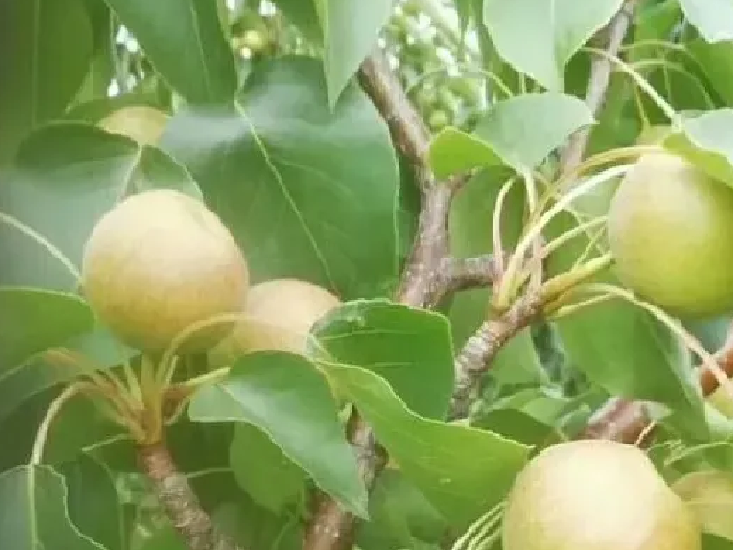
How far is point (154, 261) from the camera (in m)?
0.35
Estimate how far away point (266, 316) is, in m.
0.38
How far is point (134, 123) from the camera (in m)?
0.45
